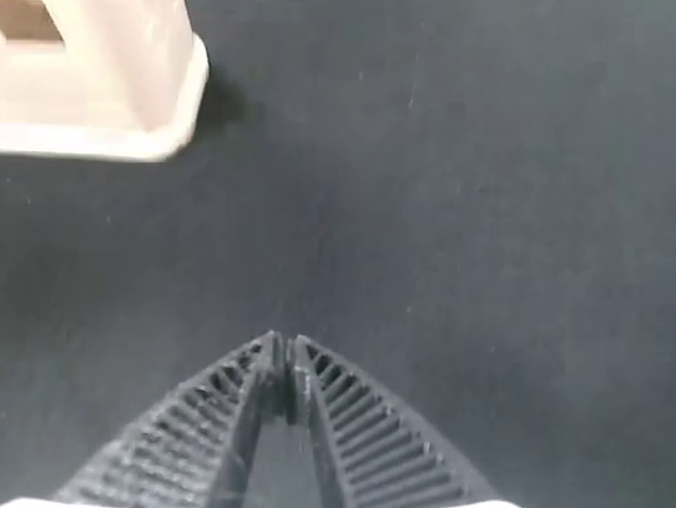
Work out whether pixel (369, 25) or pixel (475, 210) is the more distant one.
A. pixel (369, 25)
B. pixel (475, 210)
A. pixel (369, 25)
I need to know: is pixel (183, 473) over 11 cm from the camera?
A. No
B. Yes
A. No
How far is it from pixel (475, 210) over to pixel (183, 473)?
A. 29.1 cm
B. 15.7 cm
B. 15.7 cm
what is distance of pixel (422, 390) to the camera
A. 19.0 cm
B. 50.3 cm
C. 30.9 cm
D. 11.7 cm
A. 19.0 cm
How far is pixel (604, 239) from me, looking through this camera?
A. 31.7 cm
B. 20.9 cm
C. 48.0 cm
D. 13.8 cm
B. 20.9 cm
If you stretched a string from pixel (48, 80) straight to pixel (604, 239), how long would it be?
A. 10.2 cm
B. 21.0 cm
B. 21.0 cm
